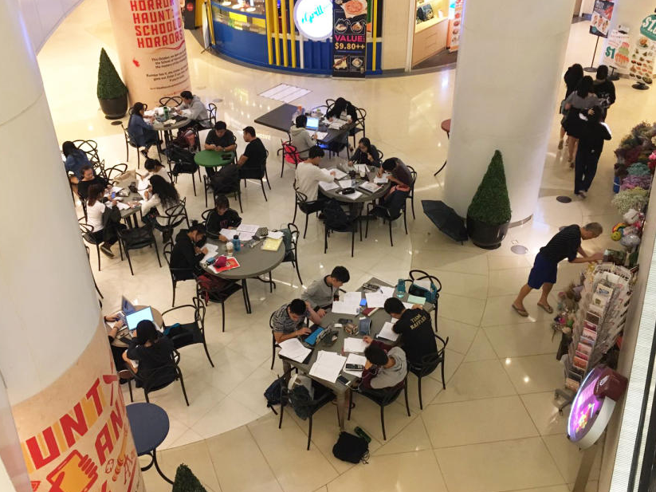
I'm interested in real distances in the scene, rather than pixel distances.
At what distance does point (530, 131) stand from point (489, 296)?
7.49ft

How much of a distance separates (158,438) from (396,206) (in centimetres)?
462

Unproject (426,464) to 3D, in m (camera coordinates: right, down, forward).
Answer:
(0.94, 2.07, 6.20)

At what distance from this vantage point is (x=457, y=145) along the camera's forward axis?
29.8 feet

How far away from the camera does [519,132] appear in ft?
28.1

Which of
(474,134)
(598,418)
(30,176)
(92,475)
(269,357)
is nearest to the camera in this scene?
(30,176)

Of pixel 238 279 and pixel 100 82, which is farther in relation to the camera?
pixel 100 82

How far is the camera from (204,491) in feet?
16.0

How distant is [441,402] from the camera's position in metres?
6.82

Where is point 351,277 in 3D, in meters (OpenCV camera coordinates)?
(0.30, 0.41, 8.51)

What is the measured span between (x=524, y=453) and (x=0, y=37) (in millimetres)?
5645

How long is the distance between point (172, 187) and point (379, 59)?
25.9ft

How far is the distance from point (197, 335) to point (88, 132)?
734 centimetres

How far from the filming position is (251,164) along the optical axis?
9837 millimetres

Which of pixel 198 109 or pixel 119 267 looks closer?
pixel 119 267

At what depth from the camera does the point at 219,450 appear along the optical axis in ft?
20.8

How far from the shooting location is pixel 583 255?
304 inches

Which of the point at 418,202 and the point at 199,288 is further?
the point at 418,202

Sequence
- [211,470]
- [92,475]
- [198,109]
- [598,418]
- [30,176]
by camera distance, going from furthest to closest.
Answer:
[198,109] > [211,470] > [598,418] > [92,475] > [30,176]

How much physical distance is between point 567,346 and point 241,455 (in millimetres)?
3576

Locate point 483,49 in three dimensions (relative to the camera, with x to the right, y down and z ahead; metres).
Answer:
(1.96, -2.49, 8.16)

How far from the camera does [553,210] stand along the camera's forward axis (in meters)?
9.95

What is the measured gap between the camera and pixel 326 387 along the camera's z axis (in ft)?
20.8
